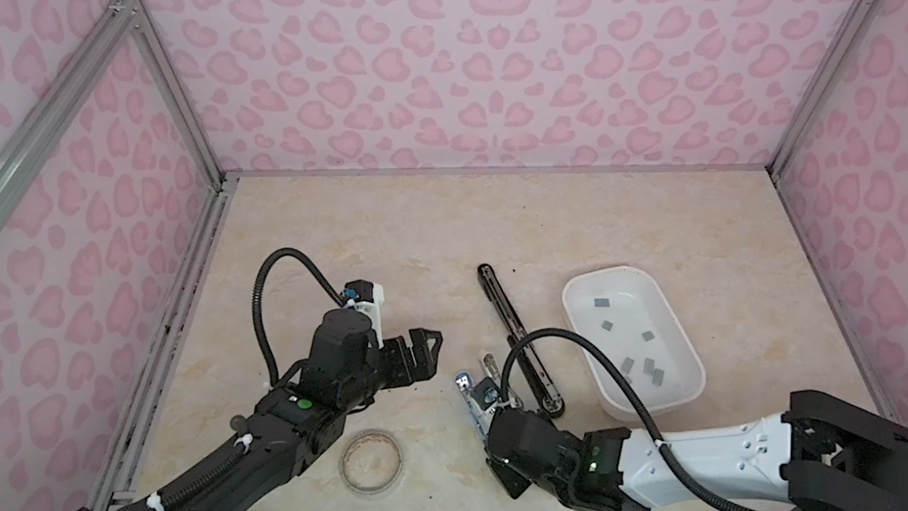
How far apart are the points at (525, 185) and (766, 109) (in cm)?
49.3
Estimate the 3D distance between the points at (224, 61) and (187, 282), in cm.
41.4
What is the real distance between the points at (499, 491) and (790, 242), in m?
0.72
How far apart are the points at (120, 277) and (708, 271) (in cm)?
101.2
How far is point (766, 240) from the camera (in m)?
1.13
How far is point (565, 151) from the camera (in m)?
1.24
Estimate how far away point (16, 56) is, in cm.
74.5
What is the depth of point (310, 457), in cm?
62.2
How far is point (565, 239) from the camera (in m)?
1.12
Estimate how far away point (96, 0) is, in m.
0.90
